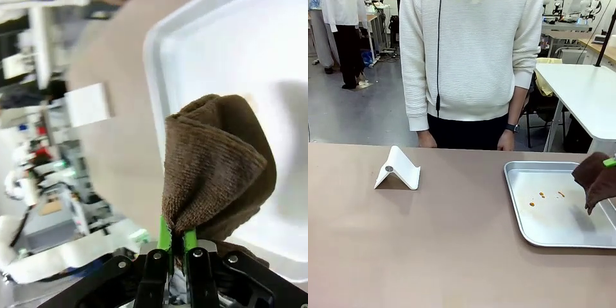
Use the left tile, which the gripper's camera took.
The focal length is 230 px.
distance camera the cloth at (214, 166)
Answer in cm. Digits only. 11.7
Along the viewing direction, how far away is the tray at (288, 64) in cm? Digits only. 20.2
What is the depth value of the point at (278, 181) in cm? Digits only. 25.3
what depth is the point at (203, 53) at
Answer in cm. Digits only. 29.8
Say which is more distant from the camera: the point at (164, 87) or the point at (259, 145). point at (164, 87)
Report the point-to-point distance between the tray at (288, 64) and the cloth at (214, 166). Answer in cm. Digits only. 16.9
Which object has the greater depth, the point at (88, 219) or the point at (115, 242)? point at (88, 219)
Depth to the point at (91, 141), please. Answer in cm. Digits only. 91.6
